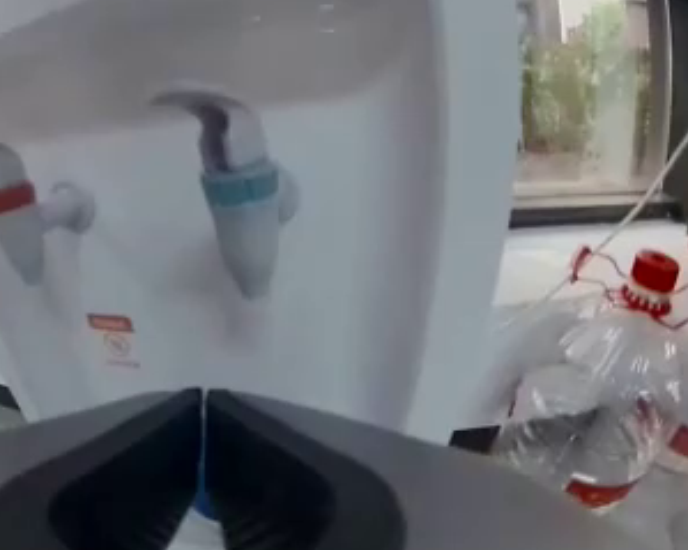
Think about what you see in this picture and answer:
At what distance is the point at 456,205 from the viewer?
0.424 ft

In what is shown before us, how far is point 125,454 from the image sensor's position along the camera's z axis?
6.6 centimetres

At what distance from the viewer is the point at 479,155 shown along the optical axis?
0.394ft

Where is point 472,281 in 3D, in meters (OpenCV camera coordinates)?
(0.052, 0.003, 0.148)

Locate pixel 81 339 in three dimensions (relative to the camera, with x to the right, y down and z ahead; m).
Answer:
(-0.159, 0.048, 0.177)

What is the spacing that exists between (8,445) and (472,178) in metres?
0.154

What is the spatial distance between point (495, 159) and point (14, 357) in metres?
0.306

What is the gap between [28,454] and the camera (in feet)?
0.162

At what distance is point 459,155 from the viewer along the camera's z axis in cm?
11.9

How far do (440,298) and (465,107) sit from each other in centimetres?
7.3

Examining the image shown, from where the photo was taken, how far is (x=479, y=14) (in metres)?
0.095

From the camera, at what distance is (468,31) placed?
0.317 feet

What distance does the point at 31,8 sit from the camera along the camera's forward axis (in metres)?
0.070

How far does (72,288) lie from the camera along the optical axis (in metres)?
0.159

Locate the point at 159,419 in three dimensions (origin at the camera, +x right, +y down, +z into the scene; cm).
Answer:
(-4.7, 4.2, 8.4)
